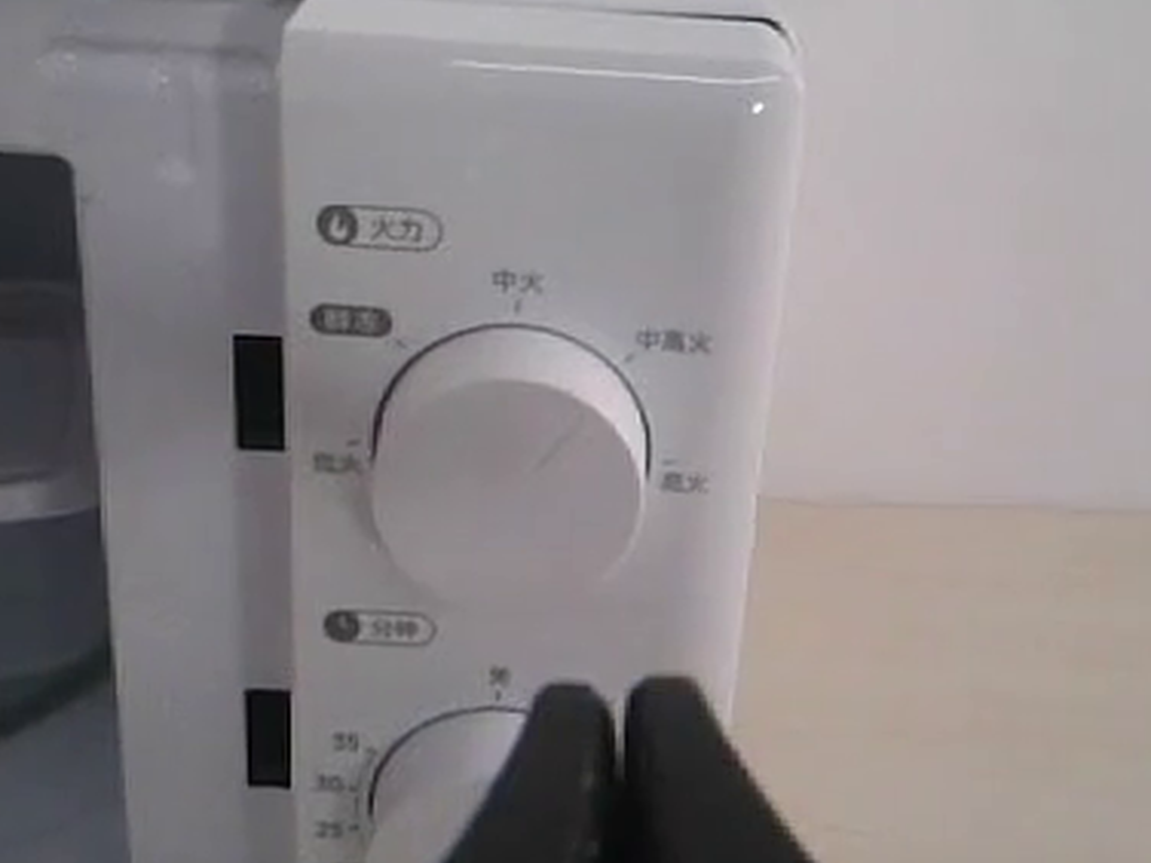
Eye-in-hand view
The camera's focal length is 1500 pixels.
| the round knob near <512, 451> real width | 4.2 centimetres. |
